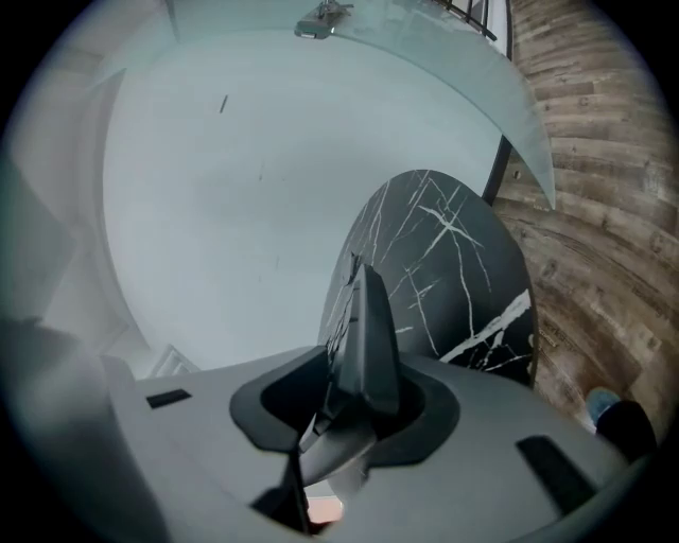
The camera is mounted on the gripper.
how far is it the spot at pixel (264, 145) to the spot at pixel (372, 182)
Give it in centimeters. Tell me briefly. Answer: Close to 47.7 cm.
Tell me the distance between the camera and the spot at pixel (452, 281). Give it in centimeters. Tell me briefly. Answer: The spot at pixel (452, 281) sits about 13.8 cm away.
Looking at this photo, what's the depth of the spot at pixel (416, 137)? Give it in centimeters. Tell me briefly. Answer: Around 53.3 cm.
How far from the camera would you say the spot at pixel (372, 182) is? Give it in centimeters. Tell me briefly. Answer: The spot at pixel (372, 182) sits about 61.7 cm away.
